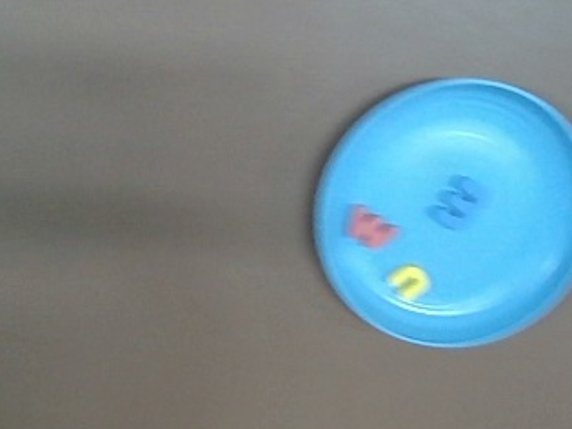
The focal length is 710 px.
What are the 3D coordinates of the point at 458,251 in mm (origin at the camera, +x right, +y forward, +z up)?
(128, 516, -28)

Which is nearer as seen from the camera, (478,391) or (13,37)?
(13,37)

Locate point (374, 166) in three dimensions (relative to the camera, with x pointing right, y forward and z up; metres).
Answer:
(0.063, 0.497, 0.034)

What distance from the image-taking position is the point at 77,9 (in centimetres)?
47.6

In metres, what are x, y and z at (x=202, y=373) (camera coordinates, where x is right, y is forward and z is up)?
(-0.066, 0.555, -0.126)

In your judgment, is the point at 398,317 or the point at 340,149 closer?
the point at 340,149

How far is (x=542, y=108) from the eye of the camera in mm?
470

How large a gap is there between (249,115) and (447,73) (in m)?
0.140

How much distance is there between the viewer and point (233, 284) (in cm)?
53.2

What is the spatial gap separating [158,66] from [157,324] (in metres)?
0.194

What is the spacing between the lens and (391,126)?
48.7cm

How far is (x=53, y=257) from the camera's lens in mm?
528

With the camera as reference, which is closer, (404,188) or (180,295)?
(404,188)

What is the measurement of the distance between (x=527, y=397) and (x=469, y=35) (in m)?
0.291

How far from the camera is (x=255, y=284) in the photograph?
0.532 meters

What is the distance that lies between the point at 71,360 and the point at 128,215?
130mm

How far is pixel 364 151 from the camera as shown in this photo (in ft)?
1.612

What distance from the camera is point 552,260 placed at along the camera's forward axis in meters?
0.509

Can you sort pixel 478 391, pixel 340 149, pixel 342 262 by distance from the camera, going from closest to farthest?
pixel 340 149
pixel 342 262
pixel 478 391

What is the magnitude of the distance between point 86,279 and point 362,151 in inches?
8.93

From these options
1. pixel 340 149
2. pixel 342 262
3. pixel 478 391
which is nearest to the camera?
pixel 340 149

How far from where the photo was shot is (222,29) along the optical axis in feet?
1.571

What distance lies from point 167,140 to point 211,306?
130 millimetres
